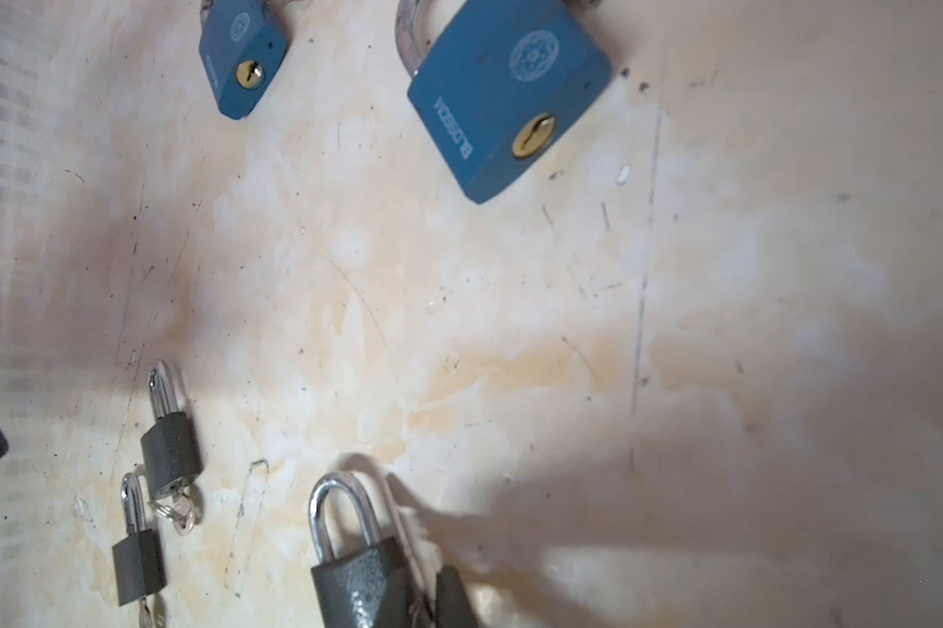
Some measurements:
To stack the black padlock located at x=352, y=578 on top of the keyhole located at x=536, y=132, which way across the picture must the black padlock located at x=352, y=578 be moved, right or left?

Right.

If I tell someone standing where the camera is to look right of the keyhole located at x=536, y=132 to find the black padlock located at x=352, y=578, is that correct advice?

No.

